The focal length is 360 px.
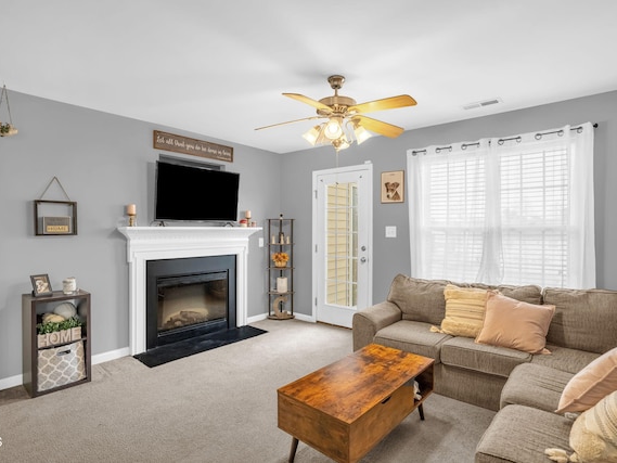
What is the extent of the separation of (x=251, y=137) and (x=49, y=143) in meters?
2.11

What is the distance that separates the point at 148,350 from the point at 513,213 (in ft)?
13.2

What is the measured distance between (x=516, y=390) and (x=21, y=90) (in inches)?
169

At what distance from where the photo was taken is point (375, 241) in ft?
14.9

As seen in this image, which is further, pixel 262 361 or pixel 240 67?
pixel 262 361

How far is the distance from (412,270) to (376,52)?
2.49 m

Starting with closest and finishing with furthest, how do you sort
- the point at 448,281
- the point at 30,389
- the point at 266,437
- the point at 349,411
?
the point at 349,411 → the point at 266,437 → the point at 30,389 → the point at 448,281

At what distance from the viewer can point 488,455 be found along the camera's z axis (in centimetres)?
146

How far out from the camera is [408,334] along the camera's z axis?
308cm

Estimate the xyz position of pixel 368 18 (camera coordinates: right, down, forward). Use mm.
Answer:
(333, -1184, 2007)

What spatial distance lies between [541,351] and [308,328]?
288 cm

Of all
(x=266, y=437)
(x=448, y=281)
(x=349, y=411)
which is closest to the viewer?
(x=349, y=411)

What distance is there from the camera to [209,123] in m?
4.00

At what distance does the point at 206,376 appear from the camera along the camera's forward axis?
3.28 m

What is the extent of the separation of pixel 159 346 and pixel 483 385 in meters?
3.26

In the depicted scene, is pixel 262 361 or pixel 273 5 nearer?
pixel 273 5

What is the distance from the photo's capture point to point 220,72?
2.71 metres

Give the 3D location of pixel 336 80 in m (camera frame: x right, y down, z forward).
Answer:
(0.21, -1.14, 2.74)

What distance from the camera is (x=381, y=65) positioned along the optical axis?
2.57 metres

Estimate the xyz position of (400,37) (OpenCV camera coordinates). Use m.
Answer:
(0.56, -1.18, 2.20)

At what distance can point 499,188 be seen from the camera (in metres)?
3.57

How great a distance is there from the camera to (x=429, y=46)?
2.30m

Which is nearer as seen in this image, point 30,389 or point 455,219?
point 30,389
